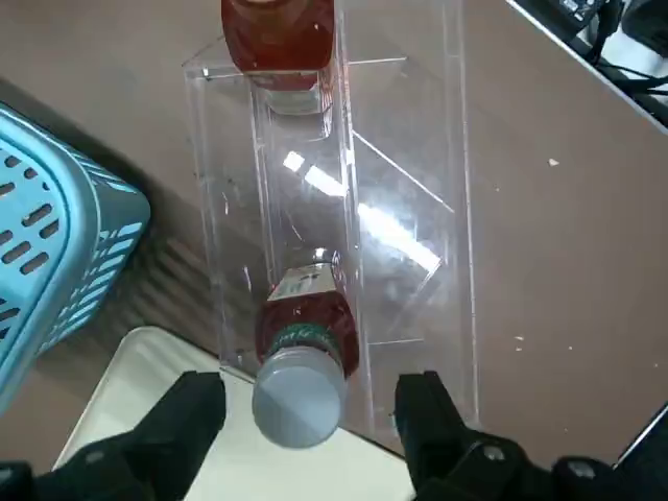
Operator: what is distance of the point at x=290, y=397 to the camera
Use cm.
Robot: It's 17 cm away.
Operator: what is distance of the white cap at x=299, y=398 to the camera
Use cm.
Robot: Maybe 17 cm.
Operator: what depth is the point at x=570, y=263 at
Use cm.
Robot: Roughly 45 cm from the viewpoint.
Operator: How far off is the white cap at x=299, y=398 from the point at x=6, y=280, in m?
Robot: I get 0.43 m.
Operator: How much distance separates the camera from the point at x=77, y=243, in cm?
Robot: 26 cm.
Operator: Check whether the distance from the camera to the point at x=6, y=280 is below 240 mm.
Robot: nope
